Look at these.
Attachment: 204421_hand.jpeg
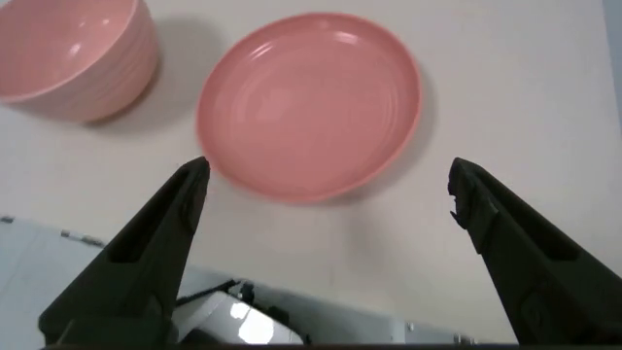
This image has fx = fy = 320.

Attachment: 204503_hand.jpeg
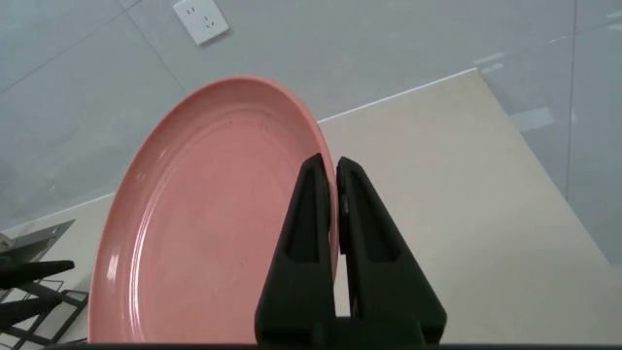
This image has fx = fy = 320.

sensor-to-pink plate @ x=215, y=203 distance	163 millimetres.
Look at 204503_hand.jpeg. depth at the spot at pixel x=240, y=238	150 millimetres.
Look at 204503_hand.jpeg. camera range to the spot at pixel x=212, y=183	167 millimetres.
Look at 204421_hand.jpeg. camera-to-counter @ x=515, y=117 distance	210 millimetres.
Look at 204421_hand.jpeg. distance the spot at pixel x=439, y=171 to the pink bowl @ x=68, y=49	347 millimetres.
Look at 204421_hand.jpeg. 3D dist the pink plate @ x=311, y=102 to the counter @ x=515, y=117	143 millimetres.
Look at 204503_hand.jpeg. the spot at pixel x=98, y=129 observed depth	847 millimetres.
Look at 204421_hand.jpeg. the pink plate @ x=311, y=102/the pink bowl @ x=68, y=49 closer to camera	The pink plate.
